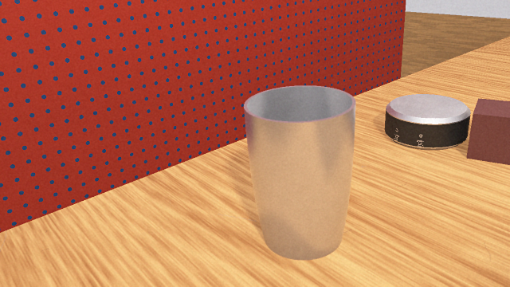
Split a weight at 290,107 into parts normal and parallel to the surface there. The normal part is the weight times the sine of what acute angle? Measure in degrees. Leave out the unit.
1
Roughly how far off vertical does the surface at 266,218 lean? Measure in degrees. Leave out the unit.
6
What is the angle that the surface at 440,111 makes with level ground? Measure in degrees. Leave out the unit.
0
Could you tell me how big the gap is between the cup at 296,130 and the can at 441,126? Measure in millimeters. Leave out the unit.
149
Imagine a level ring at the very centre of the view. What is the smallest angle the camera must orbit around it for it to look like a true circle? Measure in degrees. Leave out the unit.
66
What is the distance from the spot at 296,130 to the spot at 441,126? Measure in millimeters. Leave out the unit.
237
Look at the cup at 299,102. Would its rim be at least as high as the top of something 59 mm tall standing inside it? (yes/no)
Yes
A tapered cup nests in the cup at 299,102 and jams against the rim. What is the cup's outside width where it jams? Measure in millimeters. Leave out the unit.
69
